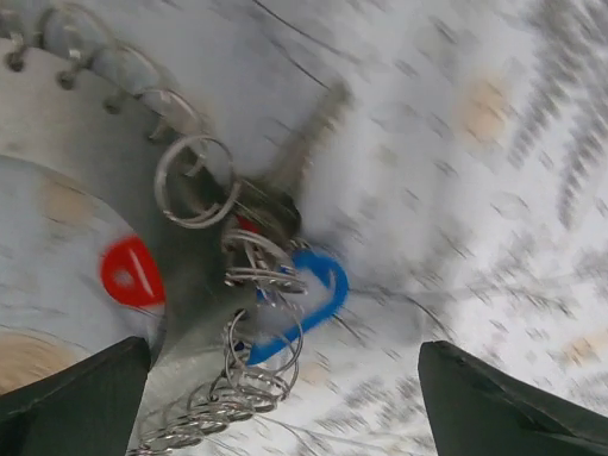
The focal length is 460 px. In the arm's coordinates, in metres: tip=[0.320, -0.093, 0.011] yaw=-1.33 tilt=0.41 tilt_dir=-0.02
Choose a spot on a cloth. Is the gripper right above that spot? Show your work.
Cloth: pixel (487, 191)
Where the gripper would land: (280, 344)
Gap right in the image ≈ 0.061 m
Gap up in the image ≈ 0.050 m
Image right, in the arm's axes = (cos(yaw), sin(yaw)) = (cos(-1.33), sin(-1.33)) = (0.238, -0.971)
Image up, in the arm's axes = (-sin(yaw), cos(yaw)) = (0.971, 0.238)
Move = gap right · image right + gap up · image up = 0.061 · (0.238, -0.971) + 0.050 · (0.971, 0.238) = (0.063, -0.047) m
Target = tip + move = (0.320, -0.093) + (0.063, -0.047) = (0.383, -0.140) m
Length of the move = √(0.063² + (-0.047)²) = 0.079 m
Lined up (within 0.02 m)? 0.079 ≥ 0.02, so no
